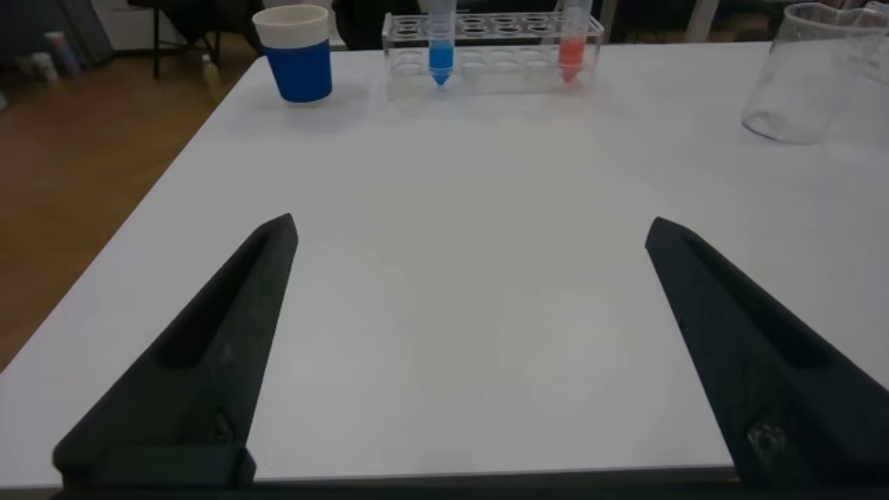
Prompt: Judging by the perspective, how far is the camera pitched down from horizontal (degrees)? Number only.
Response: 43

